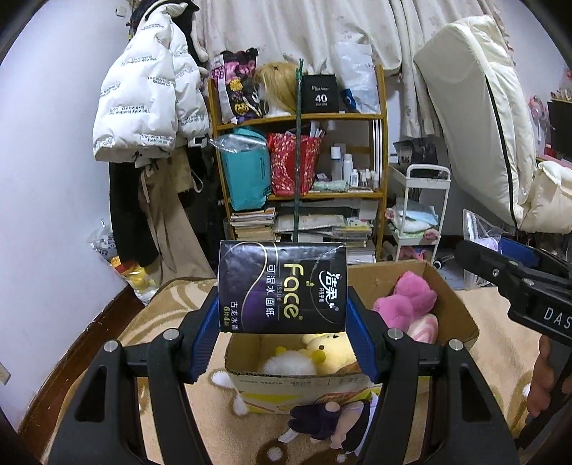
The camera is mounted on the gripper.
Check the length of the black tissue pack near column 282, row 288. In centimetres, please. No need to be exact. 6
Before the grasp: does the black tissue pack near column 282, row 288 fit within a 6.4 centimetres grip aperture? Yes.
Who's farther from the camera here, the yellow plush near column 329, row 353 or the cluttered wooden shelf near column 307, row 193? cluttered wooden shelf
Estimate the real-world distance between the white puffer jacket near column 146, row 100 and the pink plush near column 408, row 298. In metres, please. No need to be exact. 0.78
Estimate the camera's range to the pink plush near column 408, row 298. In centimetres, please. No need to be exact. 23
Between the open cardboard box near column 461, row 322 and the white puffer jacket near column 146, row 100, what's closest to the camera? open cardboard box
